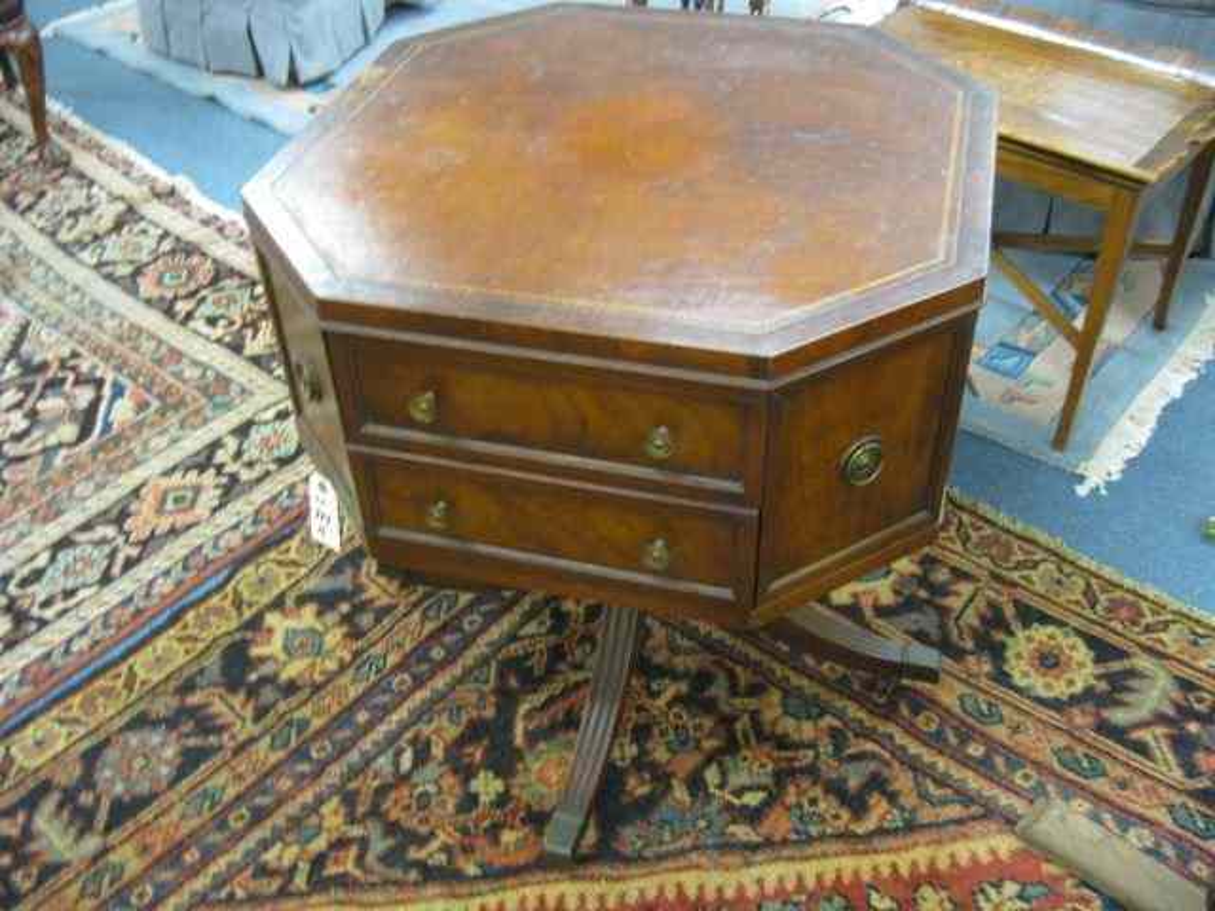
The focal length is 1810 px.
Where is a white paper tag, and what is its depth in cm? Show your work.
Location: (323, 511)
Opposite edges: (316, 471), (331, 549)
Apparent size = sqrt((331 - 316)^2 + (549 - 471)^2) = 79 px
Actual size ≈ 8.2 cm
Distance from the camera = focal length * actual size / apparent size = 1810 * 8.2 / 79 = 187.9 cm
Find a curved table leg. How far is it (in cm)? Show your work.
Location: (595, 729)
Opposite edges: (560, 856), (627, 608)
Apparent size = sqrt((627 - 560)^2 + (856 - 608)^2) = 257 px
Actual size ≈ 27.8 cm
Distance from the camera = focal length * actual size / apparent size = 1810 * 27.8 / 257 = 195.8 cm
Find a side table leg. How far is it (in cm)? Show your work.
Location: (1098, 302)
Opposite edges: (1058, 448), (1130, 190)
Apparent size = sqrt((1130 - 1058)^2 + (448 - 190)^2) = 268 px
Actual size ≈ 31.6 cm
Distance from the camera = focal length * actual size / apparent size = 1810 * 31.6 / 268 = 213.4 cm
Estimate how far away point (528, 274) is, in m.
1.586
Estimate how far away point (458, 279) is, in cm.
158.3
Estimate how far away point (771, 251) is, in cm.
160.6
